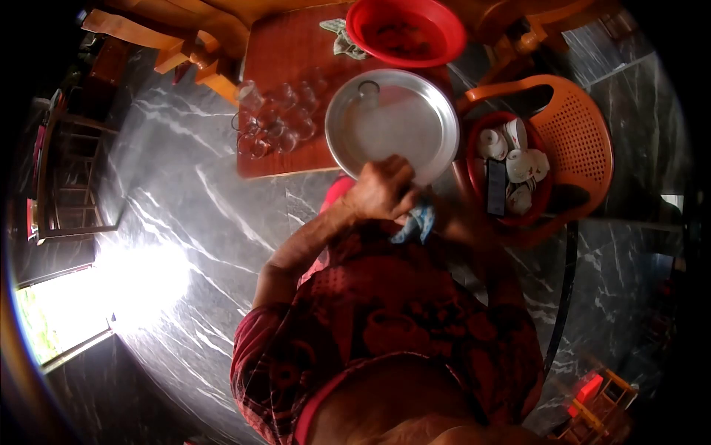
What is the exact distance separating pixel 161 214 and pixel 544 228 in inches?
75.50

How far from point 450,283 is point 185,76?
1.866 meters

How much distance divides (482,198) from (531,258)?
81.7cm

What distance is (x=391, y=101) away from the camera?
1.646ft

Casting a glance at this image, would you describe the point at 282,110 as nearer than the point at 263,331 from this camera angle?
No

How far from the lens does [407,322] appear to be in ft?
0.761

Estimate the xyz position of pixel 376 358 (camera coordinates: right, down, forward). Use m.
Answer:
(0.019, 0.122, 0.179)

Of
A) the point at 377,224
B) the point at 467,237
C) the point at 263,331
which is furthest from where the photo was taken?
the point at 377,224

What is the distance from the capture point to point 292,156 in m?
0.524

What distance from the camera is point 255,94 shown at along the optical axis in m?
0.482

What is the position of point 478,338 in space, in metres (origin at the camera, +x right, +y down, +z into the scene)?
(0.145, 0.135, 0.214)

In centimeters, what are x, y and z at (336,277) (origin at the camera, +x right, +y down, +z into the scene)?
(-2.7, 7.9, 32.6)

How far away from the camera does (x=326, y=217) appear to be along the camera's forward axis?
359 millimetres

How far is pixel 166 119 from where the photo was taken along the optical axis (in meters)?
1.052

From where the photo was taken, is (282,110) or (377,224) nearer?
(377,224)

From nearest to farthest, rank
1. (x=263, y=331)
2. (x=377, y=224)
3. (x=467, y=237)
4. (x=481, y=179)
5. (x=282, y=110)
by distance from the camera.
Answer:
(x=263, y=331) < (x=467, y=237) < (x=377, y=224) < (x=282, y=110) < (x=481, y=179)

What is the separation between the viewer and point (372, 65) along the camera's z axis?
0.511m

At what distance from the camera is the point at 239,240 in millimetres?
1009

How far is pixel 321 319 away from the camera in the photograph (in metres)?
0.249

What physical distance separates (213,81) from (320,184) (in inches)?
26.67

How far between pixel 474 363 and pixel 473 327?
0.056 m

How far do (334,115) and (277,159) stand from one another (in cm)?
17.6

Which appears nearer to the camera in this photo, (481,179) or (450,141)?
(450,141)
